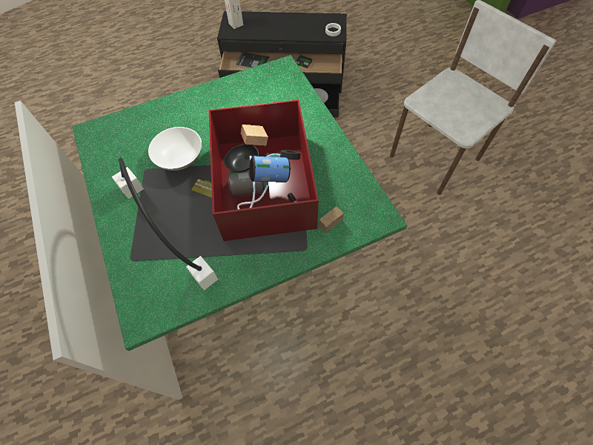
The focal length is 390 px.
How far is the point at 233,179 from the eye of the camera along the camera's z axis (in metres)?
1.257

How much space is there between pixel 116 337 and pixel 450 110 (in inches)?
74.05

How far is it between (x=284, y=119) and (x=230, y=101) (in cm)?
30.4

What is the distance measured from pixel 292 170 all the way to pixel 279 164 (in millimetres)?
227

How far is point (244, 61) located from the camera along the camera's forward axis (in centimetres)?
258.8

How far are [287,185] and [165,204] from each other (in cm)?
41.5

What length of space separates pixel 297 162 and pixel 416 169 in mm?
1314

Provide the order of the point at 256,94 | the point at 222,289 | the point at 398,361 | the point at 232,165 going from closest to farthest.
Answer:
the point at 222,289 → the point at 232,165 → the point at 256,94 → the point at 398,361

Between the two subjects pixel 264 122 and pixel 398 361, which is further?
pixel 398 361

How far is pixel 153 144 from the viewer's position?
138.9cm

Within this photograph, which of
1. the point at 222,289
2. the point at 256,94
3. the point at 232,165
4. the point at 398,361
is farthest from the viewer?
the point at 398,361

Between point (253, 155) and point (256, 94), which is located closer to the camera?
point (253, 155)

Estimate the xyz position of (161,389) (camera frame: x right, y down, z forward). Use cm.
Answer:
(-54.5, 67.7, 159.8)

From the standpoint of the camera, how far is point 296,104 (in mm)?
1319

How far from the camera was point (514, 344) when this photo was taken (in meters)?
1.947

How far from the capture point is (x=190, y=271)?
1130mm

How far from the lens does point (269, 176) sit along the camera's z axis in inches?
45.24

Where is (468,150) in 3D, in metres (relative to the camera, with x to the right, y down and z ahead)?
(1.101, -0.464, 2.534)

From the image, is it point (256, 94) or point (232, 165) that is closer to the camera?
point (232, 165)

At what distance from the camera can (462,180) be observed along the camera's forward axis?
7.944 ft

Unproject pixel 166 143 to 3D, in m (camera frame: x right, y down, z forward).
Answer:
(-0.469, -0.284, 1.423)

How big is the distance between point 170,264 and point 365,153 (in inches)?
65.30

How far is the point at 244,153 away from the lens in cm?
131.4
